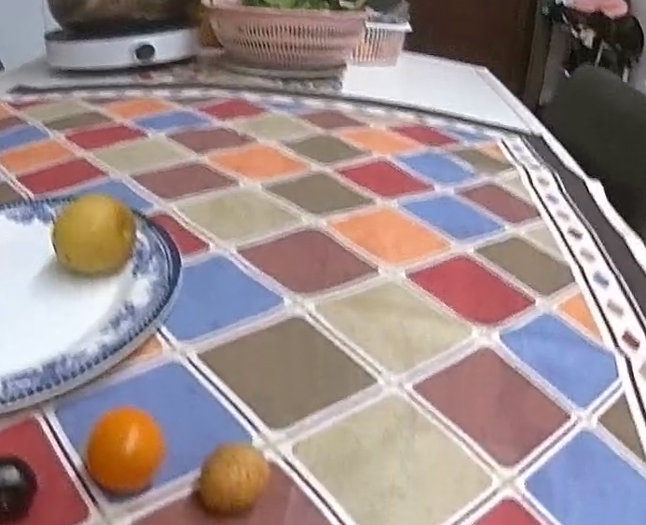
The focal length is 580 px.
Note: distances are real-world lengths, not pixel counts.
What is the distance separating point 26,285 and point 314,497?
0.212m

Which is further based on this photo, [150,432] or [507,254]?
[507,254]

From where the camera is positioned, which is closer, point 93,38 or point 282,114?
point 282,114

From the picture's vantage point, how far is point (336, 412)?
254mm

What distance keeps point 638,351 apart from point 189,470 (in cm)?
29.8

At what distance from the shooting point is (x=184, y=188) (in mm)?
437

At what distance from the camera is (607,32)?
173.9 cm

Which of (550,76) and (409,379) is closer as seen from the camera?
(409,379)

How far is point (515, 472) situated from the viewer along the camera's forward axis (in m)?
0.239

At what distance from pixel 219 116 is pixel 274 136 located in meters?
0.087

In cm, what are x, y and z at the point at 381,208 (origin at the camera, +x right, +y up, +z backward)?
(4.6, 4.2, -44.4)

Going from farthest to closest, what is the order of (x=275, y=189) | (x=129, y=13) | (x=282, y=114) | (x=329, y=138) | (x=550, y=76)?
(x=550, y=76) → (x=129, y=13) → (x=282, y=114) → (x=329, y=138) → (x=275, y=189)

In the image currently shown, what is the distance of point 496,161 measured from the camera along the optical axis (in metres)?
0.595

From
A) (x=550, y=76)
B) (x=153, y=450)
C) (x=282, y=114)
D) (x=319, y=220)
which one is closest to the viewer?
(x=153, y=450)

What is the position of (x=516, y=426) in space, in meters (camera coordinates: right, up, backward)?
(0.098, -0.074, -0.264)

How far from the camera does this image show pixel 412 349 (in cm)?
30.2

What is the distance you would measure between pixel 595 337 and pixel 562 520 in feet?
0.517

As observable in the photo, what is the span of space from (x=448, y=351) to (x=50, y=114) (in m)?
0.537

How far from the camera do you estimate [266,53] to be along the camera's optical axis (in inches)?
29.73

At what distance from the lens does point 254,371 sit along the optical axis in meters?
0.270

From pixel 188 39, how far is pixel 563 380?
2.375 ft

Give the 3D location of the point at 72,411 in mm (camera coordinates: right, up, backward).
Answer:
(-111, -64, -232)

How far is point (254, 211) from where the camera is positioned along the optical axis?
1.358 feet
